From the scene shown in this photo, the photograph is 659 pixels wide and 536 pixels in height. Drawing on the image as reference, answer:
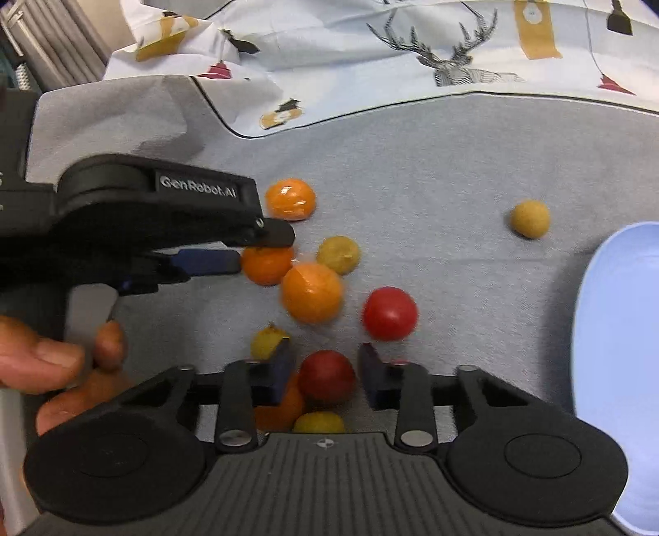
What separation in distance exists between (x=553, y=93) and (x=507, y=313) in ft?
0.990

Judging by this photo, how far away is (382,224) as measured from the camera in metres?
0.230

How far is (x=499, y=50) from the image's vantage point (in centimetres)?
29.6

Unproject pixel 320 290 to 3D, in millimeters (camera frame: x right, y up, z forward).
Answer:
(-4, -7, 181)

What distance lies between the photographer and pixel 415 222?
0.221 metres

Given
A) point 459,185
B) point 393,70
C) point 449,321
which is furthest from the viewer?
point 393,70

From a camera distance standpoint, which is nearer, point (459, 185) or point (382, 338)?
point (382, 338)

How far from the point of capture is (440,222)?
213 mm

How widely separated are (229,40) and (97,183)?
421mm

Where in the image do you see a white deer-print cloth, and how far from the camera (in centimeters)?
(412, 41), 32.8 centimeters

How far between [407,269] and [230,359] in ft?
0.453

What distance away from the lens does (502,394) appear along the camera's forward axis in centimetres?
7.1

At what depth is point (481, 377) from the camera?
0.084 metres

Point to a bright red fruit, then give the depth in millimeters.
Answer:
[389,313], 168 millimeters

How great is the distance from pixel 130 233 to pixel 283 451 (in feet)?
0.304

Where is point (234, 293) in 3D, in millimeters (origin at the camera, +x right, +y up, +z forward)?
(-74, -12, 238)

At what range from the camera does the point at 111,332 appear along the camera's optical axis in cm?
10.4

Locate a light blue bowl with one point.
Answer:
(609, 330)

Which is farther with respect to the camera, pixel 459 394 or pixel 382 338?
pixel 382 338

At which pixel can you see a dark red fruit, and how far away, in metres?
[327, 375], 0.138 metres

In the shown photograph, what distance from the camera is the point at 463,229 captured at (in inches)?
8.02
